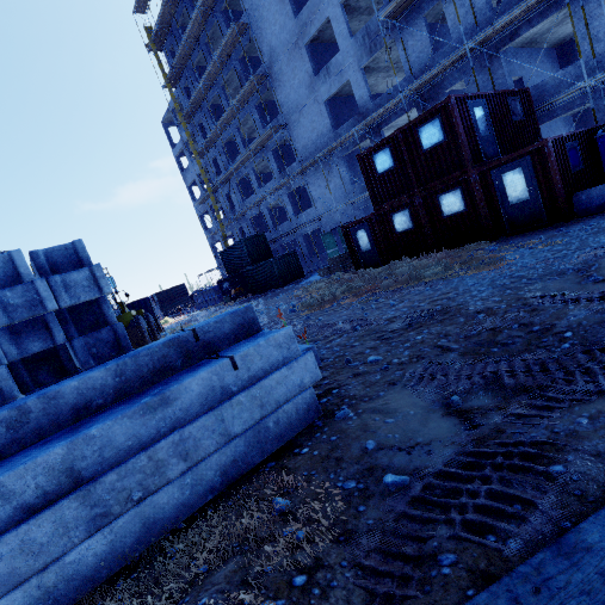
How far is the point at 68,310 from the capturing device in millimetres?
4637

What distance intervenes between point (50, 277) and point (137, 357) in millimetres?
1499

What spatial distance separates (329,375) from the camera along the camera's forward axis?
5887 millimetres

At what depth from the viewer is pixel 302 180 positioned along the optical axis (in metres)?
32.9

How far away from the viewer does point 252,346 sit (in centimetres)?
420

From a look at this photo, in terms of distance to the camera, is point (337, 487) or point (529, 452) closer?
point (529, 452)

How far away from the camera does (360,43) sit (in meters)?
24.2

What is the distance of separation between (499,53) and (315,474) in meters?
22.4

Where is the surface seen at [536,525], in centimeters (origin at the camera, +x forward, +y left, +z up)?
(212, -134, -128)

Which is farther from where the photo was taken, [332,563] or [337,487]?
[337,487]

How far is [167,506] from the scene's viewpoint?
3.37 m

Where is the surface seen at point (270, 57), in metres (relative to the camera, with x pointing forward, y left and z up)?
(30.78, 2.53, 19.24)

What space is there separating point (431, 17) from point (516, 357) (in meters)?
25.6

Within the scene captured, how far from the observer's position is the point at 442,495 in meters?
2.63

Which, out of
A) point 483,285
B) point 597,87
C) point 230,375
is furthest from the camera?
point 597,87

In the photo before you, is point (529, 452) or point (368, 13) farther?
point (368, 13)

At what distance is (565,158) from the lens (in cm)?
1197

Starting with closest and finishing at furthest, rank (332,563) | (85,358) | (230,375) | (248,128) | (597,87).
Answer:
(332,563) → (230,375) → (85,358) → (597,87) → (248,128)

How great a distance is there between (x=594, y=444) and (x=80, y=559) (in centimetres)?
387

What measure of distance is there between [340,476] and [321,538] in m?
0.63

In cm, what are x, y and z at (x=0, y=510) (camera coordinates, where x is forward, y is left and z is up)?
(273, 217, -149)

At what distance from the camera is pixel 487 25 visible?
18.6 m

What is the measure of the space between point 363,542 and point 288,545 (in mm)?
522
